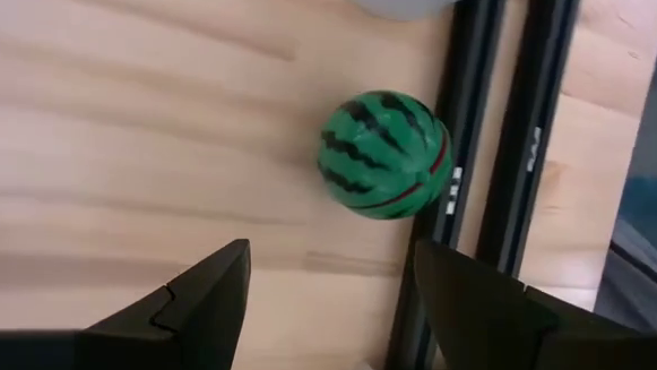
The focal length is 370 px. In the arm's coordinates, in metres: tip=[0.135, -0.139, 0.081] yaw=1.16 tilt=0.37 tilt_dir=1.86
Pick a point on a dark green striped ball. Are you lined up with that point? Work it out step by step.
Dark green striped ball: at (383, 154)
Spot straight below the gripper: (274, 205)
Error right in the picture ≈ 0.037 m
Error up in the picture ≈ 0.028 m
Picture right, in the arm's axes = (cos(yaw), sin(yaw)) = (cos(1.16), sin(1.16)) = (0.399, 0.917)
Picture up, in the arm's axes = (-sin(yaw), cos(yaw)) = (-0.917, 0.399)
Move = error right · picture right + error up · picture up = 0.037 · (0.399, 0.917) + 0.028 · (-0.917, 0.399) = (-0.011, 0.045) m
New position = tip + move = (0.135, -0.139) + (-0.011, 0.045) = (0.124, -0.094) m
Distance to move = √((-0.011)² + 0.045²) = 0.046 m
Lined up (within 0.02 m)? 0.046 ≥ 0.02, so no
